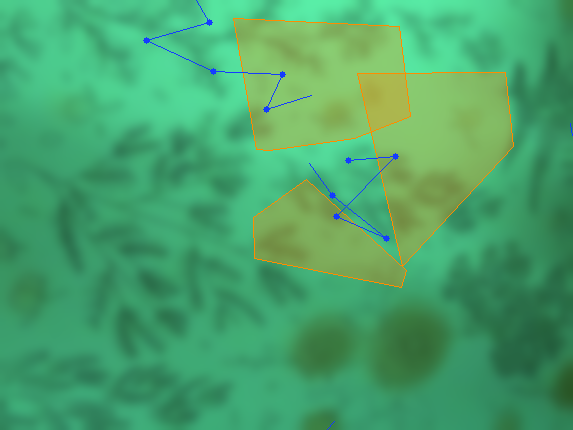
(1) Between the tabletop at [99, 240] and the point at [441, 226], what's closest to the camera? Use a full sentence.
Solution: Between the tabletop at [99, 240] and the point at [441, 226], the one more in the foreground is the tabletop at [99, 240].
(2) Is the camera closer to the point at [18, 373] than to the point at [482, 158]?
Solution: yes
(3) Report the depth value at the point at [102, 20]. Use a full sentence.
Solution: The point at [102, 20] sits 23.7 cm from the camera.
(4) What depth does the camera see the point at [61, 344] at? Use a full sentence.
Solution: The depth of the point at [61, 344] is 26.1 cm.
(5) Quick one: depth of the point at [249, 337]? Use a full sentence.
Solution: The camera's distance to the point at [249, 337] comes out to 28.6 cm.
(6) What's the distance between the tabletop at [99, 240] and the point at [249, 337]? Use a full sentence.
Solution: The 3D distance between the tabletop at [99, 240] and the point at [249, 337] comes to 7.2 cm.
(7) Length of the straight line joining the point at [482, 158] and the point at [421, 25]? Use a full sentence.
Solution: Going straight from the point at [482, 158] to the point at [421, 25] covers 6.6 cm.
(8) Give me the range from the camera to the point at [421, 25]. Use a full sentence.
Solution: The camera's distance to the point at [421, 25] comes out to 27.6 cm.
